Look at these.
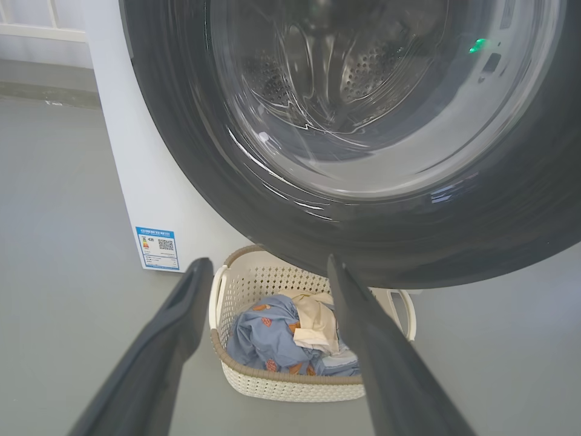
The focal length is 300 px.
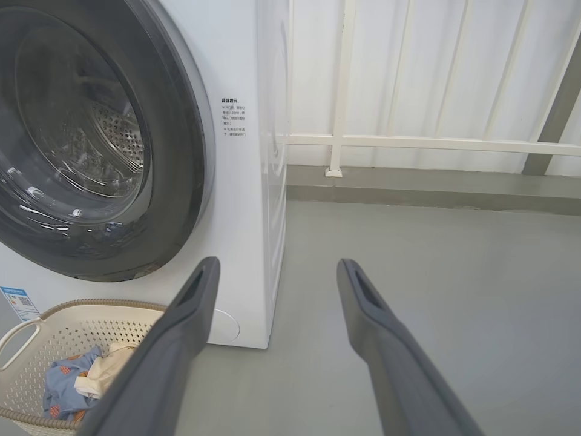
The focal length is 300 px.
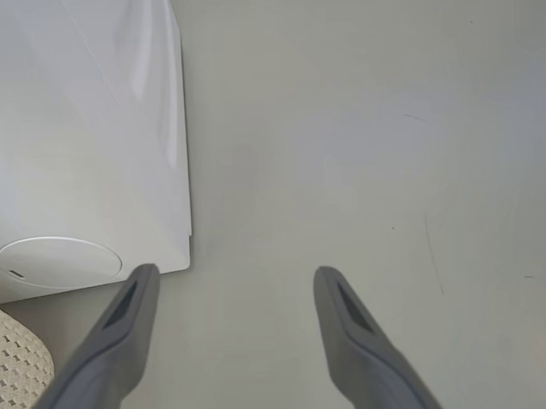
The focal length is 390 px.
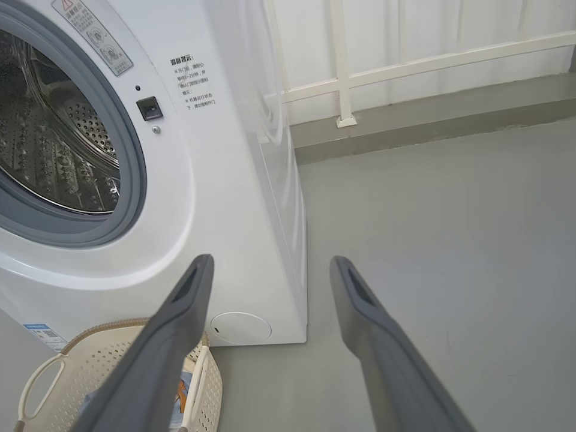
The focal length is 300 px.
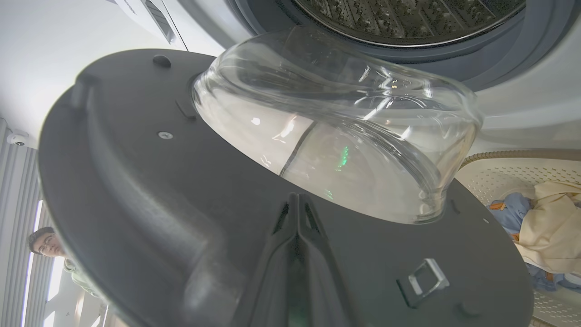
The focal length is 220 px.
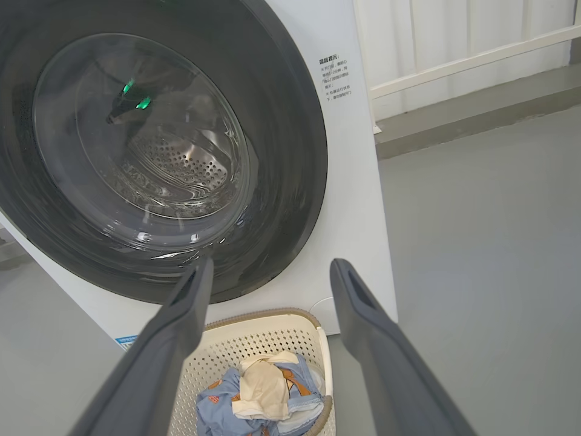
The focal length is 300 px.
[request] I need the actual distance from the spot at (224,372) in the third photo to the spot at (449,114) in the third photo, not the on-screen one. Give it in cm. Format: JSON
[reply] {"value_cm": 36.0}
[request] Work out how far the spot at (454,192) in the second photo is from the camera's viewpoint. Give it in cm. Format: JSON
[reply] {"value_cm": 113.3}
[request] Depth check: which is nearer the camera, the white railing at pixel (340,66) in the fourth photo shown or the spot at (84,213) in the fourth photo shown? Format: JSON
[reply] {"value": "spot at (84,213) in the fourth photo shown"}
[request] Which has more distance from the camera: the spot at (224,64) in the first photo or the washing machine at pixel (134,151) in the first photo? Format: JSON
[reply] {"value": "washing machine at pixel (134,151) in the first photo"}
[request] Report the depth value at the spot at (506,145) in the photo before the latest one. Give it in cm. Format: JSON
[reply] {"value_cm": 35.2}
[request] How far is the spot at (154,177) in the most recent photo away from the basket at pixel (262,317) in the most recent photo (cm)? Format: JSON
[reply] {"value_cm": 29.6}
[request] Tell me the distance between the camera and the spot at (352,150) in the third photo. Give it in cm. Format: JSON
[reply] {"value_cm": 44.6}
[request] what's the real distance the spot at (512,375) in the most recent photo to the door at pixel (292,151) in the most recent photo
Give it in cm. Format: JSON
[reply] {"value_cm": 45.7}
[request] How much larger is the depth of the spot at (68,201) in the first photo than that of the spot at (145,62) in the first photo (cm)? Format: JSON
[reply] {"value_cm": 37.6}
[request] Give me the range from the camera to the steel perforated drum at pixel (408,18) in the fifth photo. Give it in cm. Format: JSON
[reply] {"value_cm": 35.9}
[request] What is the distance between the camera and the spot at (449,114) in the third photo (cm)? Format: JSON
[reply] {"value_cm": 45.8}
